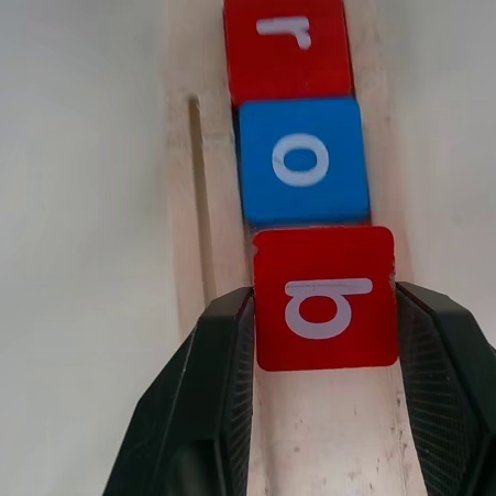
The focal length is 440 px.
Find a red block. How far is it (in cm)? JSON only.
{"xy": [324, 286], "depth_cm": 9.7}
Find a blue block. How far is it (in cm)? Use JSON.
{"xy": [302, 154], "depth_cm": 11.0}
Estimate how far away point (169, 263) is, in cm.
11.6
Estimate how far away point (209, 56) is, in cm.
11.7
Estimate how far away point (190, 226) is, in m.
0.11
